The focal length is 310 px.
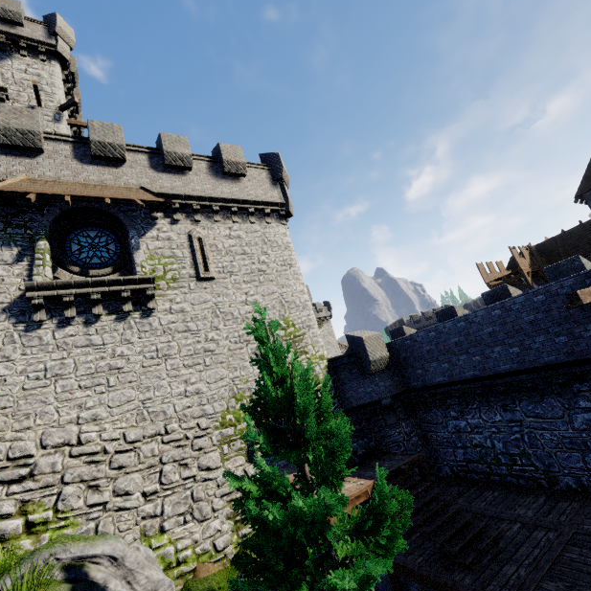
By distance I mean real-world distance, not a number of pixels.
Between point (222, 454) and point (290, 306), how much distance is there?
7.44 meters

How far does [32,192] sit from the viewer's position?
1115 cm

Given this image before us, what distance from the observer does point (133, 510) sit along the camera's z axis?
9.55m

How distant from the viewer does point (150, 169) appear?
48.6ft

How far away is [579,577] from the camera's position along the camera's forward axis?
292 inches

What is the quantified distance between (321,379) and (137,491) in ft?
28.4

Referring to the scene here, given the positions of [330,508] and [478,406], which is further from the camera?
[478,406]

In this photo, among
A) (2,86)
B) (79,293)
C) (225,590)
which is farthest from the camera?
(2,86)

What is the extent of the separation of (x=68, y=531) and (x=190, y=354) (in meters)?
6.24

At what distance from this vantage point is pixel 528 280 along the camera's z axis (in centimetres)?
2651

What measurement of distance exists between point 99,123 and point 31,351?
10.3m

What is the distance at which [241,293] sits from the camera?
15.0m

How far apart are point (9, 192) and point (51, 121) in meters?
12.5

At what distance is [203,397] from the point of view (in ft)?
40.6

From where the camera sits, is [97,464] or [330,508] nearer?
[330,508]

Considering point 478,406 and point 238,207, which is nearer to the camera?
point 478,406

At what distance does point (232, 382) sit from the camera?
43.1 feet

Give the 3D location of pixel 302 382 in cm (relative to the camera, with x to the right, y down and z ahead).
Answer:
(12, 155, 543)

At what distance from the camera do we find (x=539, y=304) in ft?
35.3

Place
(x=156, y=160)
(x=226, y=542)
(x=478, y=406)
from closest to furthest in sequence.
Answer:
(x=226, y=542), (x=478, y=406), (x=156, y=160)

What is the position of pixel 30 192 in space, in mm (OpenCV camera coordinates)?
(-9657, -3759, 11129)

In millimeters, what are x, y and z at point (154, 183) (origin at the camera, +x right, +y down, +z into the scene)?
(-6709, -5328, 14595)

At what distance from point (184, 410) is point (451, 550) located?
32.2 ft
